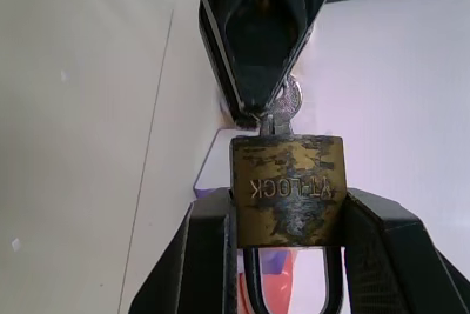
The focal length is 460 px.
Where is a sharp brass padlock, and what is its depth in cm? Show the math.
Position in the image: (288, 178)
Endpoints: (233, 192), (346, 190)
Apparent size = sqrt((346 - 233)^2 + (192 - 190)^2) = 113 px
Real size ≈ 2.4 cm
Depth = focal length * real size / apparent size = 460 * 2.4 / 113 = 9.8 cm
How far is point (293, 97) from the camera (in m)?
0.11
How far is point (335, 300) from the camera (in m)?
0.10
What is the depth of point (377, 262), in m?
0.07
